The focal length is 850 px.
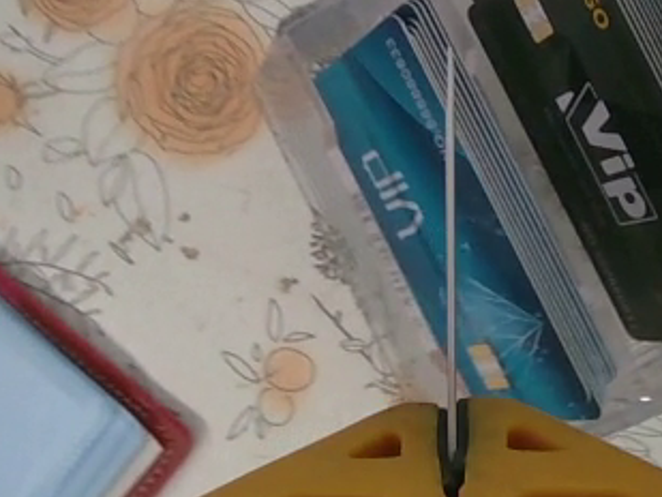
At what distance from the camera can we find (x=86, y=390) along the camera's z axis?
0.224 m

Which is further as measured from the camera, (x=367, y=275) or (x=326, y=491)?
(x=367, y=275)

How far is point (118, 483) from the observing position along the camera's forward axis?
227 millimetres

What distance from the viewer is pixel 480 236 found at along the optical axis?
16.6cm

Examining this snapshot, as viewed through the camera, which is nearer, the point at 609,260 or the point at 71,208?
the point at 609,260

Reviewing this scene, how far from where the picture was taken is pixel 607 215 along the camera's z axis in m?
0.172

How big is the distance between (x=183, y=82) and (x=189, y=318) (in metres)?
0.060

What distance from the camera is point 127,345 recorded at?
230mm

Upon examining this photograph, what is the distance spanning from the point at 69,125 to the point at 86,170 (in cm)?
1.3

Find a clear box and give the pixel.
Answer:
(313, 46)

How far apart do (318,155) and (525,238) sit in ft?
0.238

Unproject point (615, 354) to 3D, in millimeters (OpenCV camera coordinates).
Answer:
(55, 21, 162)

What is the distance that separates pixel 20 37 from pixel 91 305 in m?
0.072

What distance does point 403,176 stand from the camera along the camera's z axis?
0.175 meters

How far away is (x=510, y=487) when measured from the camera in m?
0.073

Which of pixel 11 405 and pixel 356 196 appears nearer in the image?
pixel 356 196

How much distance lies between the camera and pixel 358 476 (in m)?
0.077

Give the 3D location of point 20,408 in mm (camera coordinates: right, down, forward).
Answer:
(-76, 39, 228)
